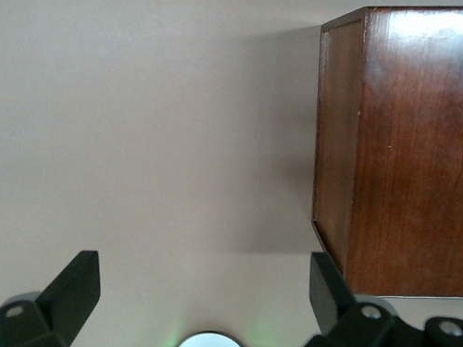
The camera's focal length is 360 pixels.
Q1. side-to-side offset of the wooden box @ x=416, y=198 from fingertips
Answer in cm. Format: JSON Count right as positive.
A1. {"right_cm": 23.0}

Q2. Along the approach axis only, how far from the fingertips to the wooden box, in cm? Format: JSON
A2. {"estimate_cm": 24.8}

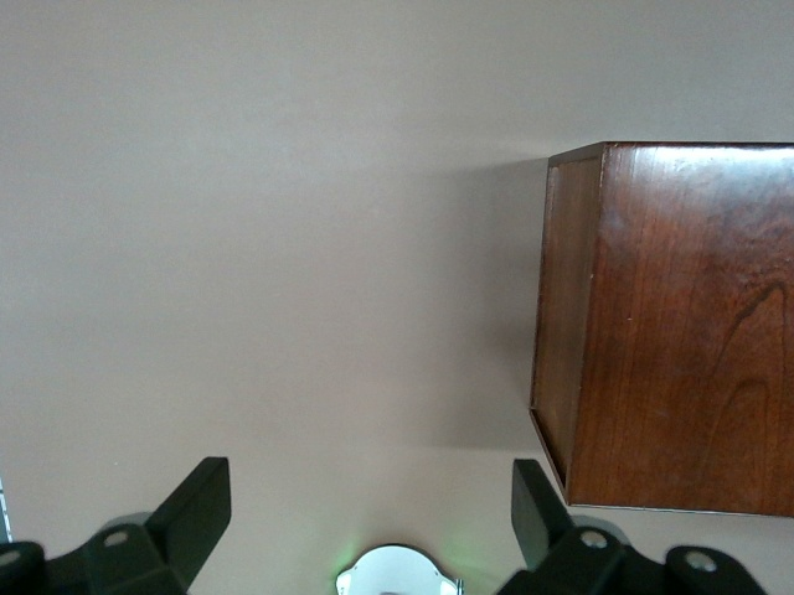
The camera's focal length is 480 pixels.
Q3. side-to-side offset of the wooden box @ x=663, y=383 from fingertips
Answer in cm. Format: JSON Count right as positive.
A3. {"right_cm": 24.9}

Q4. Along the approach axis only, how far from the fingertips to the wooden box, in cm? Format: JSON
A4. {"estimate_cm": 27.1}

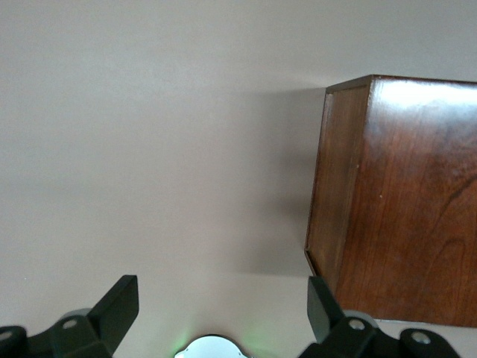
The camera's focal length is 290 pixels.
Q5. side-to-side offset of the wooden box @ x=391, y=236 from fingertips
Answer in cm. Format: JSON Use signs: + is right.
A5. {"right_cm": 21.7}

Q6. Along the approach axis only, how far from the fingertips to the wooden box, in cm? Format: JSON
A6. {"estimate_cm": 22.9}

